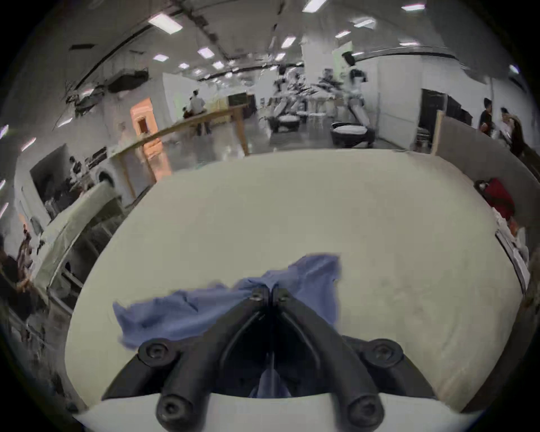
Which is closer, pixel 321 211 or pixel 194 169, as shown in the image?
pixel 321 211

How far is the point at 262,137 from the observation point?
125.53 inches

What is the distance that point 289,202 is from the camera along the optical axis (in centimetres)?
45.2

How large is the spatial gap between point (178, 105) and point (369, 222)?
7587 millimetres

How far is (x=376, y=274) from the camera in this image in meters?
0.245

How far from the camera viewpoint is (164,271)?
31.2 cm

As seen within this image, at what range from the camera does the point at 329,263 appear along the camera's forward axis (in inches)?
10.99

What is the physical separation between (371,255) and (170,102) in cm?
726.2

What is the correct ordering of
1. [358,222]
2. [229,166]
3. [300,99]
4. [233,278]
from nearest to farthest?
[233,278] → [358,222] → [229,166] → [300,99]

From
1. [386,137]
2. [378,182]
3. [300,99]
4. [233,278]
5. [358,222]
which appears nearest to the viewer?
[233,278]

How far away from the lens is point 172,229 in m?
0.428

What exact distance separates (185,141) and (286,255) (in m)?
6.217

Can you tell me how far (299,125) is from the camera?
10.792ft

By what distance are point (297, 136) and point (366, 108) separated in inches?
69.37

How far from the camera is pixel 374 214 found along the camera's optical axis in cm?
36.7

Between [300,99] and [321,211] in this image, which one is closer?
[321,211]

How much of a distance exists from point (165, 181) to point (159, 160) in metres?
3.937

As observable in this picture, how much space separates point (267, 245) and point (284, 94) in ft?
11.411

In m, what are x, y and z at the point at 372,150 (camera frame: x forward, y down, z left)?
(0.781, -0.397, -0.612)

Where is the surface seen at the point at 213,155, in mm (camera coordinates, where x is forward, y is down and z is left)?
(2704, -1131, 1057)

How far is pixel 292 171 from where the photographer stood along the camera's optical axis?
611 mm

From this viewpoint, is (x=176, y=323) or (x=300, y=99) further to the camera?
(x=300, y=99)

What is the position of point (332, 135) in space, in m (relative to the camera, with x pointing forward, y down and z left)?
(2.168, -1.258, -0.966)
